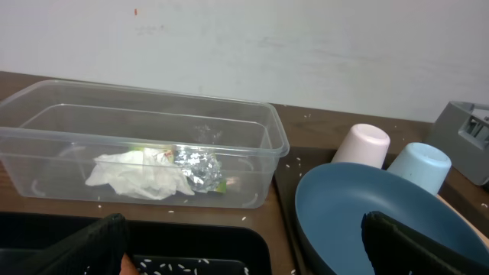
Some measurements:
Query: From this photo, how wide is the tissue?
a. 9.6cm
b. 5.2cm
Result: a. 9.6cm
